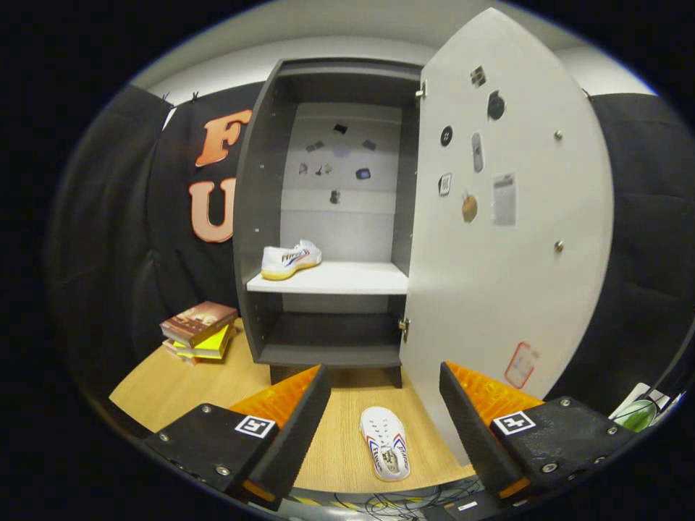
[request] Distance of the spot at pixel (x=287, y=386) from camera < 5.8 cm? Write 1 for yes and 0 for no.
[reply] 0
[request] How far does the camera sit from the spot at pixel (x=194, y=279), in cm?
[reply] around 71.6 cm
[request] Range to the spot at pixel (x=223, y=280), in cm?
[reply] around 71.9 cm
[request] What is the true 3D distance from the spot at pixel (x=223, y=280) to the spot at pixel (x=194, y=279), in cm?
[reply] around 13.0 cm
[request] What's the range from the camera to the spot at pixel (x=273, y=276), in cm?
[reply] around 36.3 cm
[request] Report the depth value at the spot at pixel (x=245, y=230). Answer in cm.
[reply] around 32.8 cm
